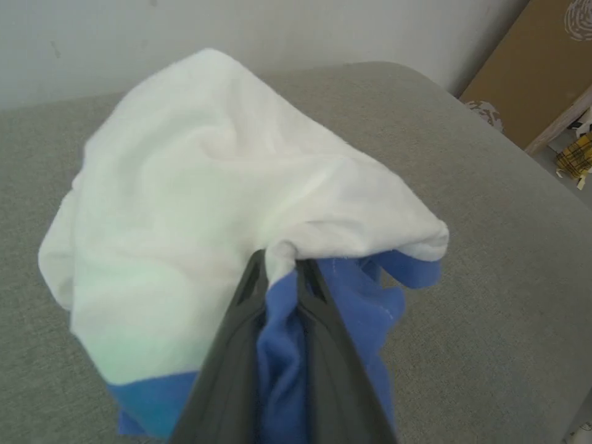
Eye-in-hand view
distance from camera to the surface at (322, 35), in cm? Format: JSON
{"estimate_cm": 50.4}

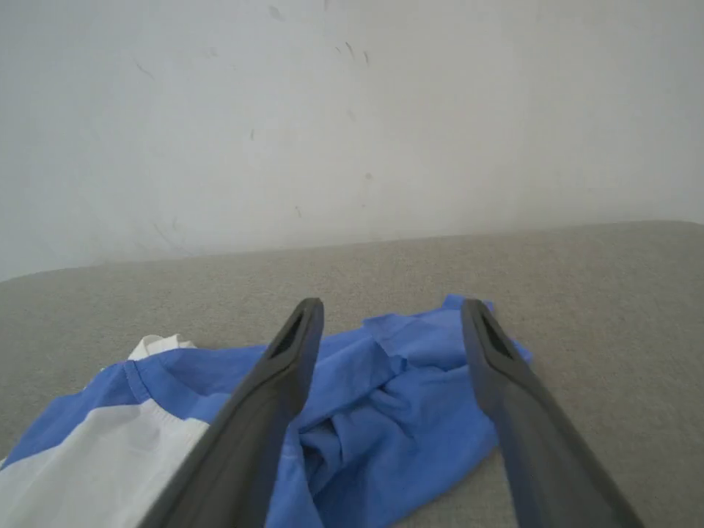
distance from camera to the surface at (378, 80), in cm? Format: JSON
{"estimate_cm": 44.7}

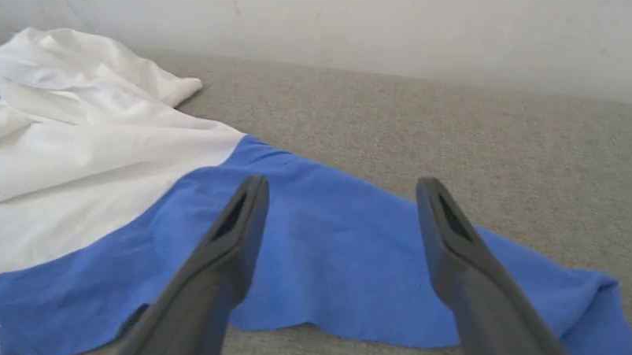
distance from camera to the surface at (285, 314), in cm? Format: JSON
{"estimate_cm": 22.0}

